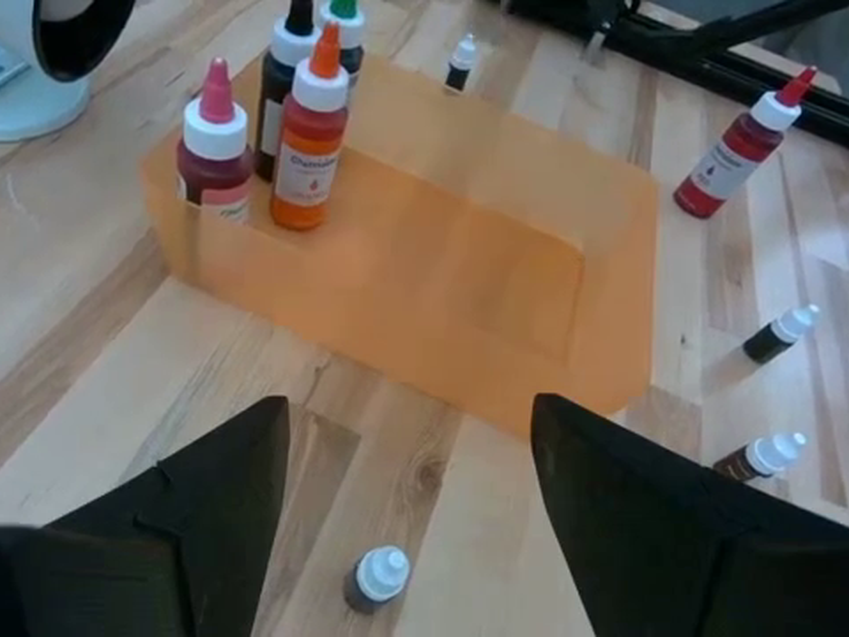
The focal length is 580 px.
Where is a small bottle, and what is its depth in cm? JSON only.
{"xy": [754, 135], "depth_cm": 40.8}
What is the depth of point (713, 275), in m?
0.42
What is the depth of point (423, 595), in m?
0.24
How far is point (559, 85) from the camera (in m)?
0.55
